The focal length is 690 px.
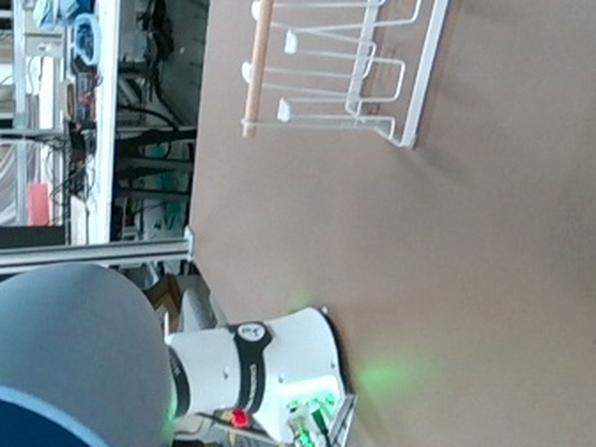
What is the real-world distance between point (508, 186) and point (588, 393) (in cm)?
20.1

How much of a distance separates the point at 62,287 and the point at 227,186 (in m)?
1.275

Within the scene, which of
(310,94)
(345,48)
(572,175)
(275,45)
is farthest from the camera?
(275,45)

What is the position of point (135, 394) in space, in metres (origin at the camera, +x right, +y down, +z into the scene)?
(-0.035, 0.036, 0.142)

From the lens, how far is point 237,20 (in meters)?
1.330

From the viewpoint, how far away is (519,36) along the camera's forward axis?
2.195 feet

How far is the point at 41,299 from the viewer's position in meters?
0.156

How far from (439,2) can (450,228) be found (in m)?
0.245

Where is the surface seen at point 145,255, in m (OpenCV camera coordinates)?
(-0.377, 0.078, 1.661)

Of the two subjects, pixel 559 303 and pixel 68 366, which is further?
pixel 559 303

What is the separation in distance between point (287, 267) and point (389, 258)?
32.1 centimetres

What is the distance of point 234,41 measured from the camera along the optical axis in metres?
1.357

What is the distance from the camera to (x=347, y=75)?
0.944 m

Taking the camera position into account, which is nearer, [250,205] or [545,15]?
[545,15]

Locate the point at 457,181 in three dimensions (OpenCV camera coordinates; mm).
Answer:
(167, -46, 762)

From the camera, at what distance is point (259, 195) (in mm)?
1281

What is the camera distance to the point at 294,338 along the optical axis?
99.3 cm

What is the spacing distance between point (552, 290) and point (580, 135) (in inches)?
5.53

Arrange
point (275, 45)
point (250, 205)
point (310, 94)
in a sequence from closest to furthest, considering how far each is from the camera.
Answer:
point (310, 94)
point (275, 45)
point (250, 205)

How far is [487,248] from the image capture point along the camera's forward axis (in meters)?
0.724

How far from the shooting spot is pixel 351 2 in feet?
3.037

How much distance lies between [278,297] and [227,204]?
0.306 metres

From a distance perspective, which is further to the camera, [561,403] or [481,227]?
[481,227]
